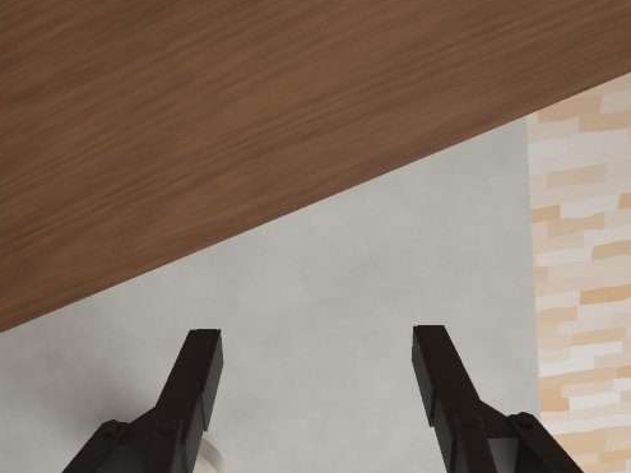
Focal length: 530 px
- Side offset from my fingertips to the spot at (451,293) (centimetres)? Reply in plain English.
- Measured left/right from the fingertips, the spot at (451,293) sits 10.2 cm to the right.
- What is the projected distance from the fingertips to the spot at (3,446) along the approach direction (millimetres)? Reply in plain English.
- Along the gripper's pointing direction, the spot at (3,446) lies ahead of the fingertips by 194 mm.
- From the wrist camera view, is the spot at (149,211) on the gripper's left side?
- yes
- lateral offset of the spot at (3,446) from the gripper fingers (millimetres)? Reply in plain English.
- The horizontal offset in the image from the tool tip to the spot at (3,446) is 263 mm to the left.
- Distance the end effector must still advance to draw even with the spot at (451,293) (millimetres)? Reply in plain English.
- The forward offset of the spot at (451,293) from the gripper's fingertips along the gripper's axis is 185 mm.
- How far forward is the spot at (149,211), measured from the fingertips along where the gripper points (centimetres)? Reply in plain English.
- For the fingertips to be even with the spot at (149,211), the arm must advance 19.1 cm.
